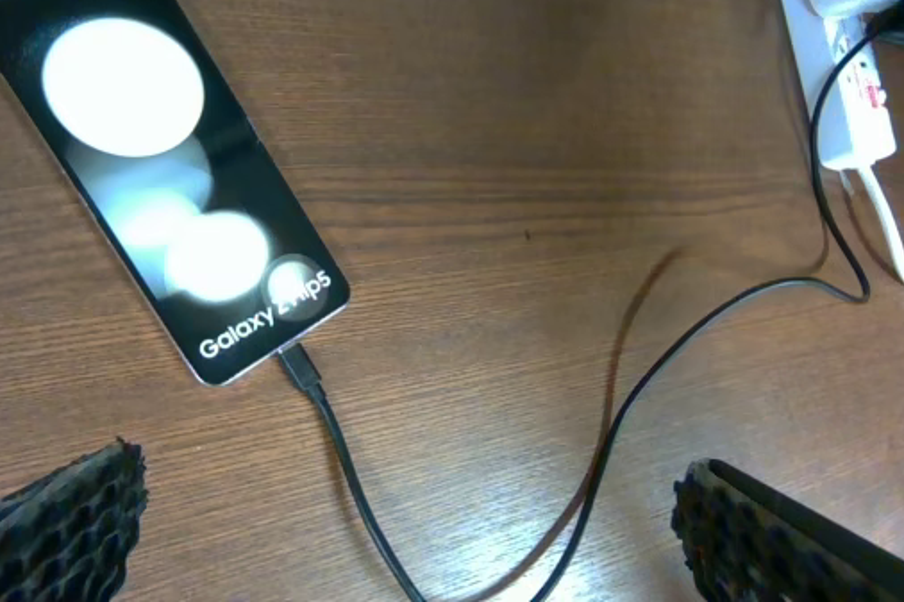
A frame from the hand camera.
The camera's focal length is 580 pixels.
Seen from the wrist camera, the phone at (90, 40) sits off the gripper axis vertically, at 0.06 metres up.
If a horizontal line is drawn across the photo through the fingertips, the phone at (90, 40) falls above it.
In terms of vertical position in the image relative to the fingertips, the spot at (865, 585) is further down.
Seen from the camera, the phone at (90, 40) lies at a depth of 0.22 metres.
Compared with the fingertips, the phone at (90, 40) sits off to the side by 0.13 metres left.
